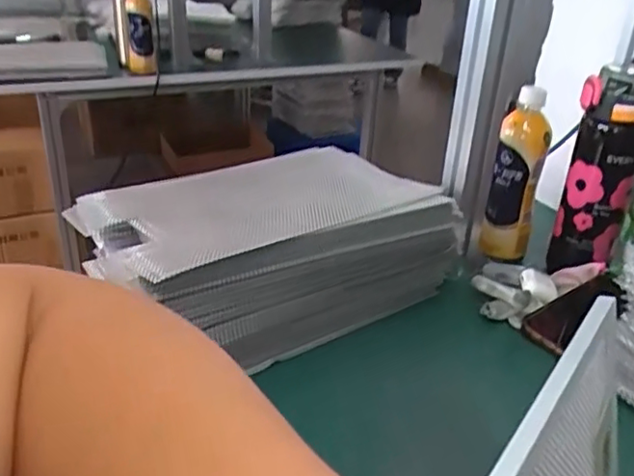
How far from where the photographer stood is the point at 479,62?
0.695 meters

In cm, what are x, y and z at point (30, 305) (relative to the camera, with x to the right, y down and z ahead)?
(-11.7, 2.8, 25.8)

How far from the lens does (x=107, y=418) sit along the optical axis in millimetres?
211

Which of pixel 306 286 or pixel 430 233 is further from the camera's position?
pixel 430 233

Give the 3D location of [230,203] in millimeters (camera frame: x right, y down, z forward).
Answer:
(-99, -39, 731)

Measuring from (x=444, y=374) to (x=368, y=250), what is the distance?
0.660ft

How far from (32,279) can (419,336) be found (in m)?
0.544

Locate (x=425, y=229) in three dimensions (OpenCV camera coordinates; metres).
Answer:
(0.115, -0.009, 0.676)

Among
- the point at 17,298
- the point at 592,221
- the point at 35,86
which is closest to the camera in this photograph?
the point at 17,298

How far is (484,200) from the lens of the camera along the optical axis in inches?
30.70

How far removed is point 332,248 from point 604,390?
297mm

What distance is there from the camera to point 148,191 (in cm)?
71.2

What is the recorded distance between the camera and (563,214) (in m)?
0.786

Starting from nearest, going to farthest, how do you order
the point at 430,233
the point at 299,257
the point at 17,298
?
1. the point at 17,298
2. the point at 299,257
3. the point at 430,233

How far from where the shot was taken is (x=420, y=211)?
0.669 m

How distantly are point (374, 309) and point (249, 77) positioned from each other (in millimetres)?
1304

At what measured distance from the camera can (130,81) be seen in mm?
1533

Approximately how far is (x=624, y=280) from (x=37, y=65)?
138.3 centimetres

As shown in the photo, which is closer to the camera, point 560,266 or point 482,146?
point 482,146

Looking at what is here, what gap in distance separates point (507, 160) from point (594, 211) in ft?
0.399

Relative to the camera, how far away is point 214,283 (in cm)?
55.5

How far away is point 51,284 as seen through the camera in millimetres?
263

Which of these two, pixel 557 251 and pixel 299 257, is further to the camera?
pixel 557 251
